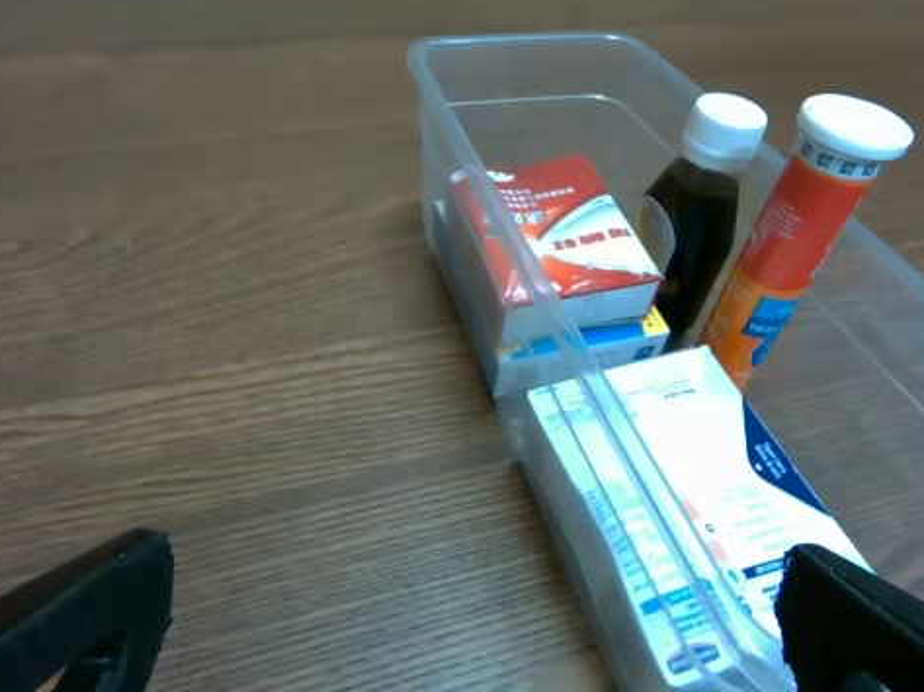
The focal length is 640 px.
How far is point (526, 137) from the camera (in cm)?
36.1
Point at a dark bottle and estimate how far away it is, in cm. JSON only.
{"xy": [686, 225], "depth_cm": 27.1}
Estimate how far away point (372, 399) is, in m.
0.283
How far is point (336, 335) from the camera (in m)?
0.309
